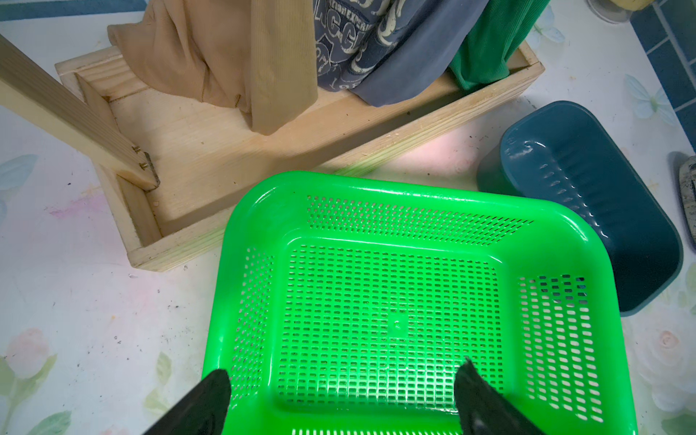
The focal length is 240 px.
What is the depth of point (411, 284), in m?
0.308
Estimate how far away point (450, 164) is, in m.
0.354
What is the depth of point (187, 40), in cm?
27.2
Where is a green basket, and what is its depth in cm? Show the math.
Location: (264, 196)
Endpoints: (213, 303), (618, 303)
Size in the image = 618 - 213 = 405 px
Actual size ≈ 36.4 cm
Distance from the camera = focal length · actual size / size in the image = 240 · 36.4 / 405 = 21.6 cm
